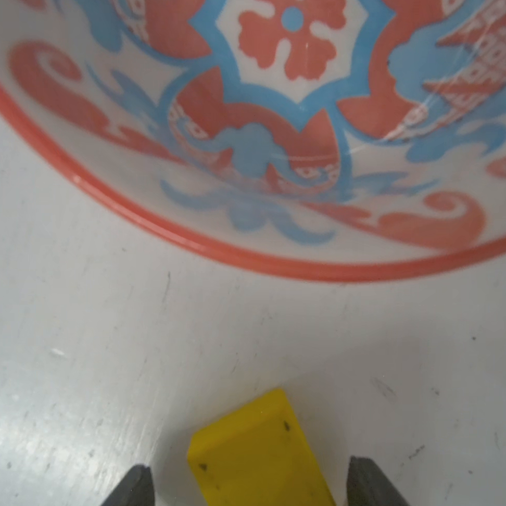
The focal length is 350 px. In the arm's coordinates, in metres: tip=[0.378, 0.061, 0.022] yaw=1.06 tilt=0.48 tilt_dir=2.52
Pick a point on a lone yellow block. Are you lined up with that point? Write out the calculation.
Lone yellow block: pixel (271, 489)
Spot straight below the gripper: (243, 481)
Offset right in the picture ≈ 0.006 m
Offset up in the picture ≈ 0.002 m
Picture right, in the arm's axes = (cos(yaw), sin(yaw)) = (cos(1.06), sin(1.06)) = (0.489, 0.872)
Picture up, in the arm's axes = (-sin(yaw), cos(yaw)) = (-0.872, 0.489)
Move = offset right × picture right + offset up × picture up = 0.006 × (0.489, 0.872) + 0.002 × (-0.872, 0.489) = (0.001, 0.006) m
Target = tip + move = (0.378, 0.061) + (0.001, 0.006) = (0.379, 0.067) m
Distance to move = √(0.001² + 0.006²) = 0.006 m
Lined up (within 0.02 m)? 0.006 < 0.02, so yes
